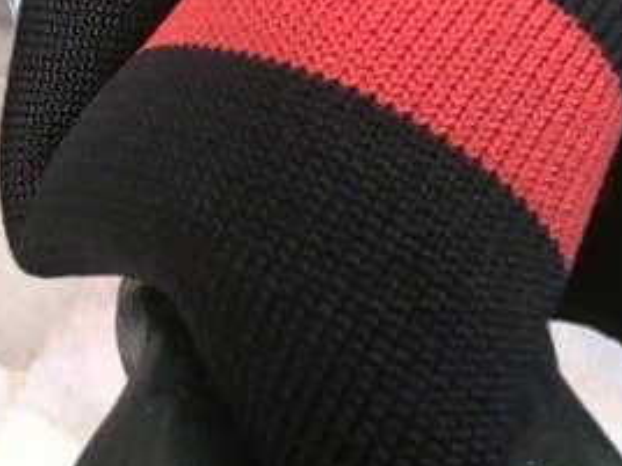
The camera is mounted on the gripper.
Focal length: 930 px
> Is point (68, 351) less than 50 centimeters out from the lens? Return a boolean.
false
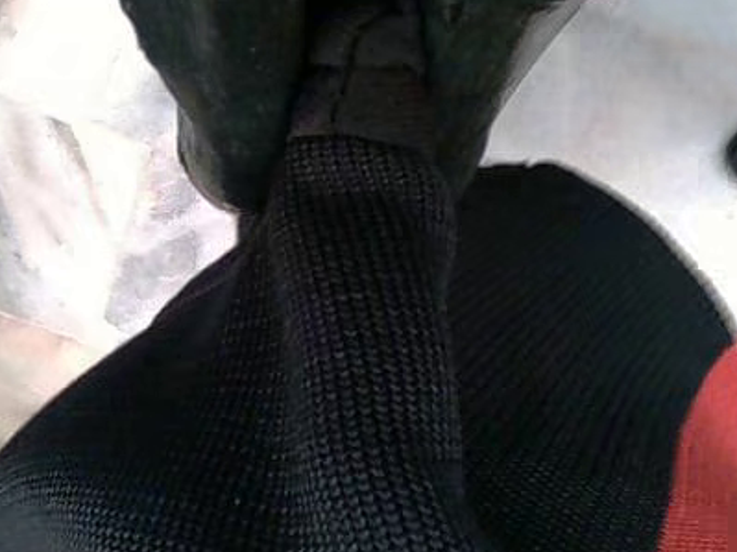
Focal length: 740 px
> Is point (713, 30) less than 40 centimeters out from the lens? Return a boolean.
false
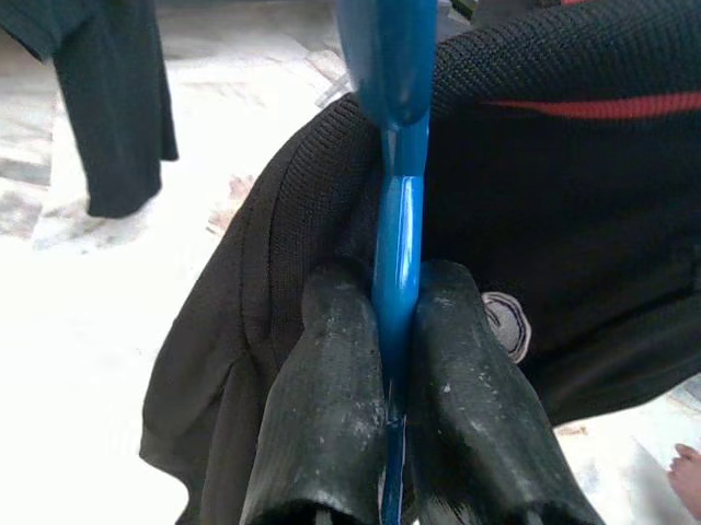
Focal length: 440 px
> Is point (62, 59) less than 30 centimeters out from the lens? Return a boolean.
false
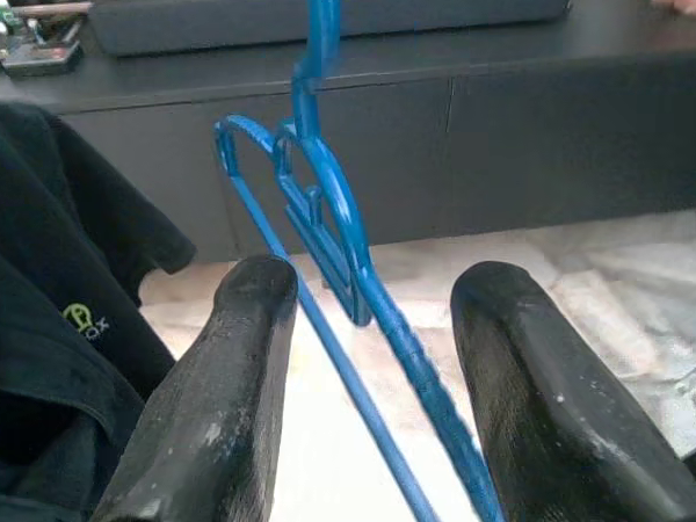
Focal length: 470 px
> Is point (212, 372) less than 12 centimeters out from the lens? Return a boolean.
true
